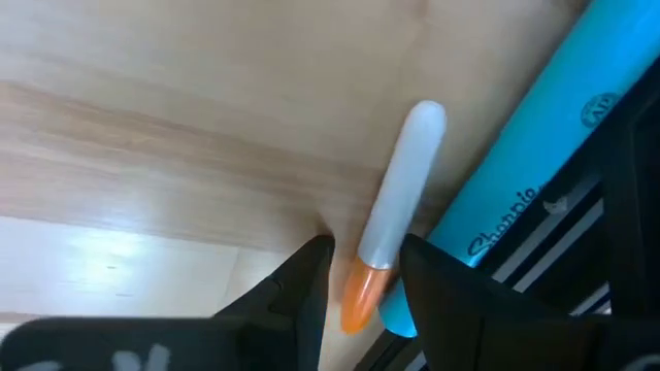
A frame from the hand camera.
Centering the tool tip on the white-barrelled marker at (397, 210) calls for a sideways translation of 0.3 in to the right.
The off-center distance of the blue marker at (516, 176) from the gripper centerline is 1.4 in to the right.
